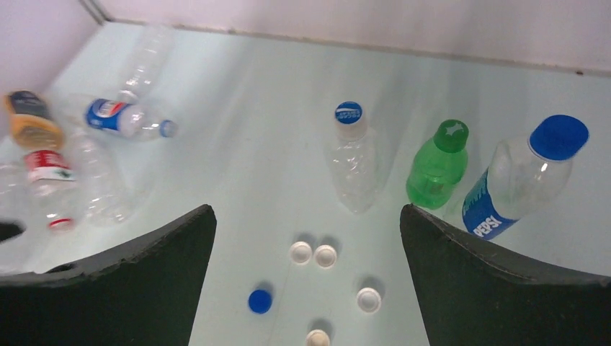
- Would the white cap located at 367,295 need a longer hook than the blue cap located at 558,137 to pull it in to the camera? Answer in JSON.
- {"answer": "yes"}
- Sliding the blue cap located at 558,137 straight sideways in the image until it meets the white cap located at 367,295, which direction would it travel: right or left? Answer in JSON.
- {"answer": "left"}
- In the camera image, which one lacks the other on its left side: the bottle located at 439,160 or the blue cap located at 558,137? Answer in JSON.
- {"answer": "the bottle"}
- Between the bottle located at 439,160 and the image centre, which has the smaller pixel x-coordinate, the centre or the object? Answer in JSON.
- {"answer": "the centre"}
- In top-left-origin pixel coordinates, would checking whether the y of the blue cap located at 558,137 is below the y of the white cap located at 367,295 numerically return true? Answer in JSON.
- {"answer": "yes"}
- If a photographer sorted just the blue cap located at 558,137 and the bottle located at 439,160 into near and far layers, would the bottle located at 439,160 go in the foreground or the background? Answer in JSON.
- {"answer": "the background"}
